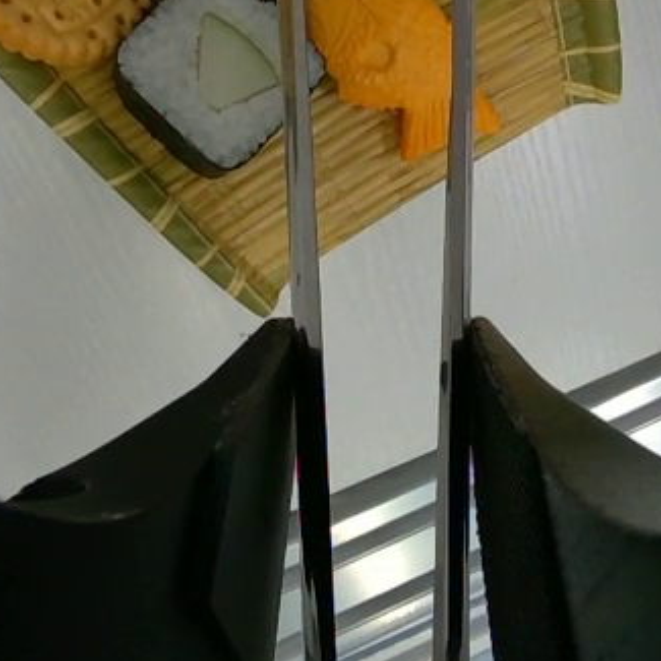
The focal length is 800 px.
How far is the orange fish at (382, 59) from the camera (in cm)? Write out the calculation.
Real size ≈ 3.5 cm
Opposite edges: (343, 99), (438, 4)
Size in pixels = √((438 - 343)² + (99 - 4)²) = 134 px
Distance from the camera = focal length · real size / size in pixels = 800 · 3.5 / 134 = 20.9 cm
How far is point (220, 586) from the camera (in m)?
0.08
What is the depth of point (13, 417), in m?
0.25
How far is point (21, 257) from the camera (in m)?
0.23
